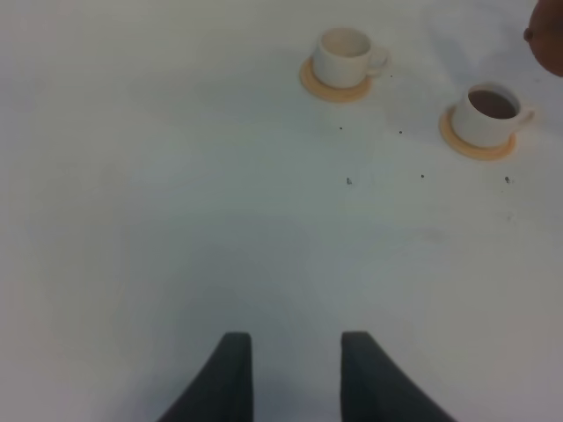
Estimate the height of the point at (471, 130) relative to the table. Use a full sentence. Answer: The point at (471, 130) is 1.5 centimetres above the table.
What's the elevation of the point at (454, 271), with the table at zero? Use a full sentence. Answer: Measured up from the table, the point at (454, 271) is at 0.0 centimetres.
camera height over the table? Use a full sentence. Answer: The lens's height over the table is 32.4 centimetres.
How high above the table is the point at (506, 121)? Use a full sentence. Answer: The point at (506, 121) is 3.4 centimetres above the table.
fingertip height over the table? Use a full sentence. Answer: The fingertips are 20.9 centimetres off the table.
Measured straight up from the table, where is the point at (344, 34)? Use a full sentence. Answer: Relative to the table, the height of the point at (344, 34) is 3.1 centimetres.
